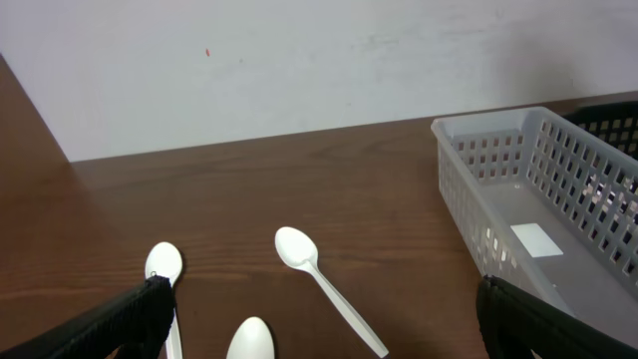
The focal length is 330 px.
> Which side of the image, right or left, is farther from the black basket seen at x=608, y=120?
Left
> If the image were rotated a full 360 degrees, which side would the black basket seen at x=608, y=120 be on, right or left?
Right
